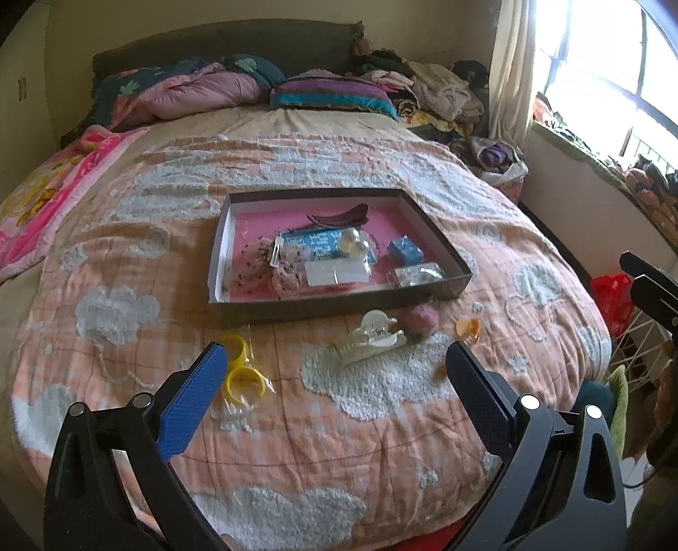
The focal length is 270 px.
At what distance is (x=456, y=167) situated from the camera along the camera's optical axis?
2.364ft

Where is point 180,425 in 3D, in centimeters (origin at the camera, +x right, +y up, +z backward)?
(-5.0, -4.8, -6.5)

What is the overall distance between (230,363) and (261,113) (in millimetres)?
1114

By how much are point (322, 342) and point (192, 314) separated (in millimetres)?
146

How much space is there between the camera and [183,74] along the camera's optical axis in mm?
850

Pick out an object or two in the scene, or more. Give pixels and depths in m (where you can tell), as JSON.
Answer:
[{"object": "orange clip", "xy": [468, 328], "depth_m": 0.288}, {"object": "shallow grey box", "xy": [231, 255], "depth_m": 0.336}, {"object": "small blue box", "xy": [404, 249], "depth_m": 0.344}, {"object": "pink fuzzy ball", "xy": [417, 321], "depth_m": 0.272}, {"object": "clear bag", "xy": [242, 373]}, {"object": "red bag", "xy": [612, 294]}]

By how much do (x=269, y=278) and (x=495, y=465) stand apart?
1.115 feet

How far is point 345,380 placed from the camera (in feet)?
0.797

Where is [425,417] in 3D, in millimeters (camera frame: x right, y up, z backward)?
(82, -135, -220)

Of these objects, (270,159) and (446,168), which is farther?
(446,168)

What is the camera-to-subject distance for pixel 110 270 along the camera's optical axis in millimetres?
283

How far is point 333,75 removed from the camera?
3.763ft

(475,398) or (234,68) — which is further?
(234,68)

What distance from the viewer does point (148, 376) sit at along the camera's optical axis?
0.202 m

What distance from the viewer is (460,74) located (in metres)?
1.502

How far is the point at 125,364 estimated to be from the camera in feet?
0.666

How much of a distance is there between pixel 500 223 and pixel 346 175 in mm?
341

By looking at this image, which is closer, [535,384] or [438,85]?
[535,384]
